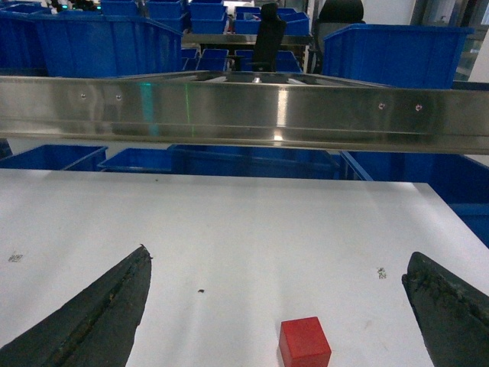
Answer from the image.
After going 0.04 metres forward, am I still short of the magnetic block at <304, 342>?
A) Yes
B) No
A
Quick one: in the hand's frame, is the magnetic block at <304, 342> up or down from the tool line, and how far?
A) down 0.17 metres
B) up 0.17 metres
A
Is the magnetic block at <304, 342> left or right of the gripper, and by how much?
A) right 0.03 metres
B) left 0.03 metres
A
